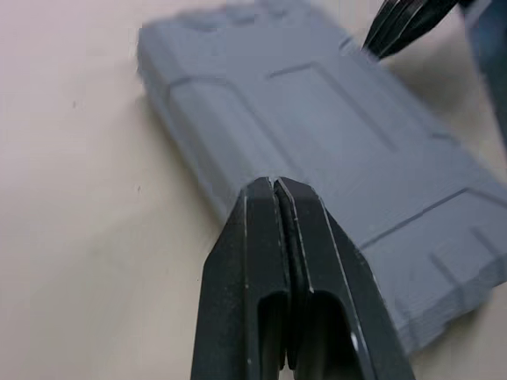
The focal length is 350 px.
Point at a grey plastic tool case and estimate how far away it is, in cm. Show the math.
Location: (260, 89)
Opposite edges: (172, 18), (474, 307)
Size in the image = √((474 - 172)² + (307 - 18)²) = 418 px
Physical size ≈ 21.2 cm
Distance from the camera = focal length · physical size / size in the image = 350 · 21.2 / 418 = 17.8 cm
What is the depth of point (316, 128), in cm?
16.6
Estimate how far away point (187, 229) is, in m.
0.17
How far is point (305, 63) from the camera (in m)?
0.19
